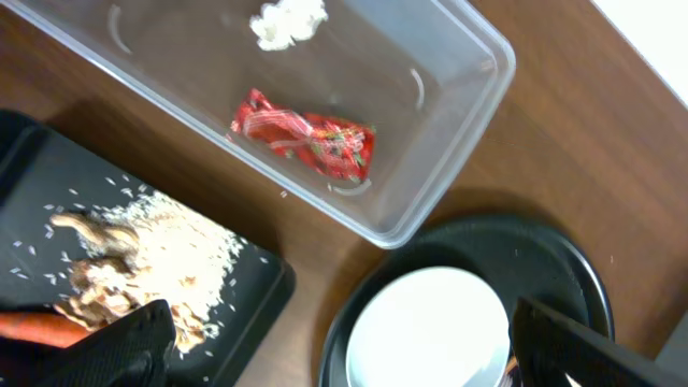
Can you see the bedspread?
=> no
